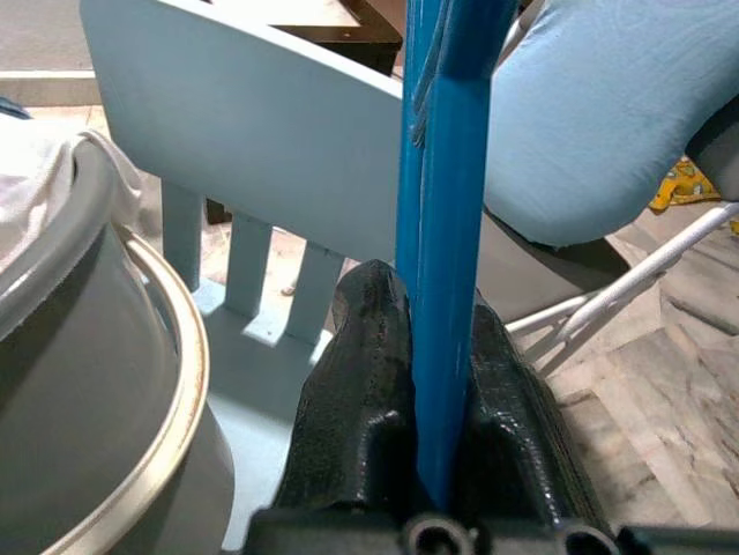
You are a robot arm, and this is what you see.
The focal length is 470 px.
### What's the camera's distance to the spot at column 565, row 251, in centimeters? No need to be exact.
68 cm

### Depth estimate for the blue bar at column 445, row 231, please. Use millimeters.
57 mm

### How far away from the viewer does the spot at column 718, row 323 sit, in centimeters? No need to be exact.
126 cm

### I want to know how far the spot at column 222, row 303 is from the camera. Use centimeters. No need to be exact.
61 cm

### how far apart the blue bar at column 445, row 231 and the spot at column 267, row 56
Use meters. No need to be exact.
0.38 m

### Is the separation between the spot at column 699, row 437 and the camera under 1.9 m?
Yes

